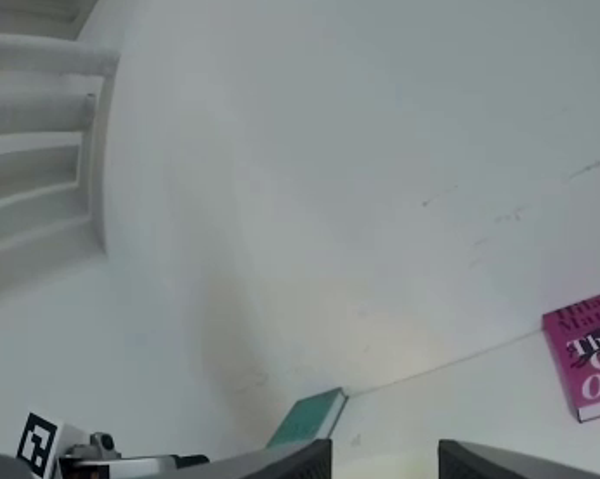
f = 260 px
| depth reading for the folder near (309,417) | 52.1 cm. |
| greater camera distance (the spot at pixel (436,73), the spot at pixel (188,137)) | The spot at pixel (188,137). |
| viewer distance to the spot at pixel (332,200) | 50.5 cm. |
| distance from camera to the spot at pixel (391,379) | 49.7 cm. |
